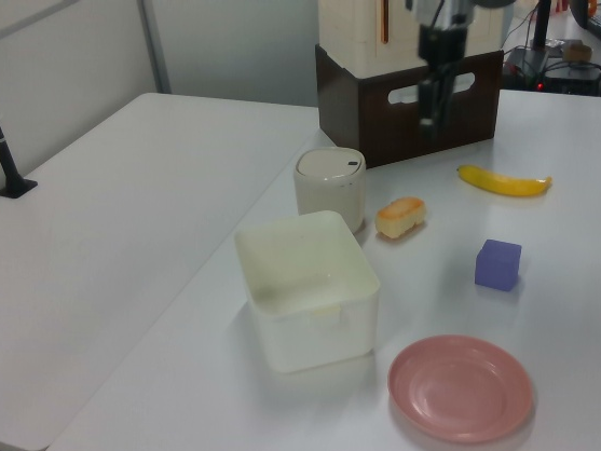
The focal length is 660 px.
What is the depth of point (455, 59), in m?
1.01
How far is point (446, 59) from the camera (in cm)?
100.5
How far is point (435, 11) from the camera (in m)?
0.96
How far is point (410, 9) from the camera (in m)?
1.03
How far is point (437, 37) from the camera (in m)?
1.00
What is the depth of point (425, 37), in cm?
100.1
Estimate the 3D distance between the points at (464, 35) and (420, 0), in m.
0.09
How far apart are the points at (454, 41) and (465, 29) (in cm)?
3.4
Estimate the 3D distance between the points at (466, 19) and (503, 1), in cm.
12.7
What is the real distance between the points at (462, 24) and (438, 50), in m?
0.05
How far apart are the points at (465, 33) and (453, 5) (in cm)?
5.8
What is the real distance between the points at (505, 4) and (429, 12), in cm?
14.2
